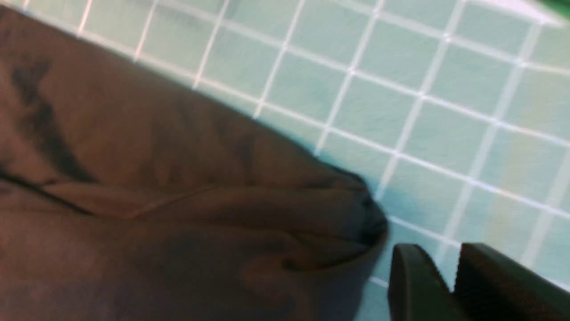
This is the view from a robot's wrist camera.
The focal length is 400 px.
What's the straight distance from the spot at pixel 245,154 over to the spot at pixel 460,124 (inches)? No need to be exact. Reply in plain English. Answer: distance from the spot at pixel 245,154 to the spot at pixel 460,124 is roughly 5 inches
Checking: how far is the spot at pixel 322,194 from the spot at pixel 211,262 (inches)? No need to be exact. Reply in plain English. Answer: In the real scene, the spot at pixel 322,194 and the spot at pixel 211,262 are separated by 3 inches, point to point.
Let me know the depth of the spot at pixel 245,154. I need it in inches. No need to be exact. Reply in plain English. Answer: Looking through the camera, the spot at pixel 245,154 is about 10 inches away.
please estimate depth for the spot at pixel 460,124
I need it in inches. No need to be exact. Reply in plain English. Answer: The range from the camera to the spot at pixel 460,124 is 10 inches.
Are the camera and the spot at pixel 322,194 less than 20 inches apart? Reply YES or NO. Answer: YES
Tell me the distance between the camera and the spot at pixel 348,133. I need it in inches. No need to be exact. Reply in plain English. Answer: Seen from the camera, the spot at pixel 348,133 lies at a depth of 10 inches.
